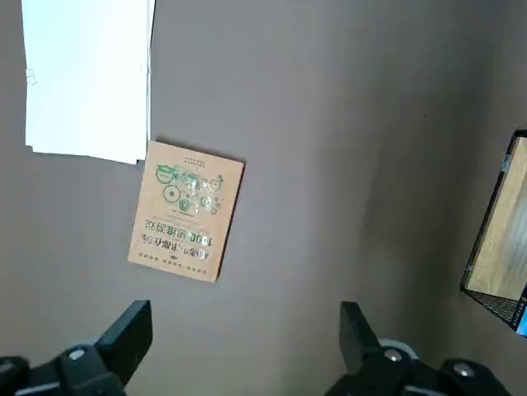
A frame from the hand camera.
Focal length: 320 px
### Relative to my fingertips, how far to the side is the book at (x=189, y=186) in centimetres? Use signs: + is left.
13.3

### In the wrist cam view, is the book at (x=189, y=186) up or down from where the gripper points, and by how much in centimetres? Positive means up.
2.7

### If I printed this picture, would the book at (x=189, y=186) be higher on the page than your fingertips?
yes

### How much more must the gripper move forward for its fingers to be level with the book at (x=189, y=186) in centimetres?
41.8

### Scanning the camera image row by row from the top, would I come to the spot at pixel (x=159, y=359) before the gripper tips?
no

